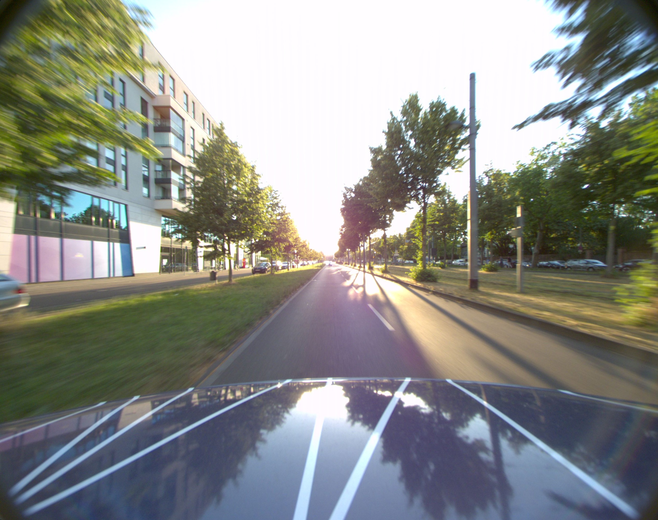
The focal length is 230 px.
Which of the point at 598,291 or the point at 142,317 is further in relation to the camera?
the point at 598,291

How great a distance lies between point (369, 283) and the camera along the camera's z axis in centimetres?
1621

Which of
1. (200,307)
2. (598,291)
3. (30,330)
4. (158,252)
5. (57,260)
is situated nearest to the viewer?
(30,330)

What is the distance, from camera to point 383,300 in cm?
928

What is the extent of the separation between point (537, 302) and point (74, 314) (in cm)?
1396

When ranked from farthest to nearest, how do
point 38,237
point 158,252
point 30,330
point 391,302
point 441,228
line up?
point 441,228, point 158,252, point 38,237, point 391,302, point 30,330

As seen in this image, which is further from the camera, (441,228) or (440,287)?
(441,228)

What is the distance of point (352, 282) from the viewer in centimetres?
1697

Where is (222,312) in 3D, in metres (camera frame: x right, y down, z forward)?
(-3.30, 1.53, 7.06)

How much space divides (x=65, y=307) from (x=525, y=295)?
689 inches

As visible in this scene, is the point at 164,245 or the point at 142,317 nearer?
the point at 142,317

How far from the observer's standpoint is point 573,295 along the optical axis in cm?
873

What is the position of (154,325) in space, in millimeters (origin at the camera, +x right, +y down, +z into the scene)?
(-4303, 1527, 5658)

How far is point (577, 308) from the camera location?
659 cm

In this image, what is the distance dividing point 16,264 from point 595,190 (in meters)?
36.1

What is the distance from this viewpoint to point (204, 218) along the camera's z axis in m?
13.6

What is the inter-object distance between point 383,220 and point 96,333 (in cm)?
1959

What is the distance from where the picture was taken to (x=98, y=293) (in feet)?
40.2

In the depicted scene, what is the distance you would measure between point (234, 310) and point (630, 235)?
6337cm

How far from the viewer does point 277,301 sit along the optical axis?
8.30 m

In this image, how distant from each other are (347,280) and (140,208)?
2222 cm

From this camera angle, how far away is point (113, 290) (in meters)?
13.6

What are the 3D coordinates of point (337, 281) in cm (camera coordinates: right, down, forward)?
(61, 153, 1908)
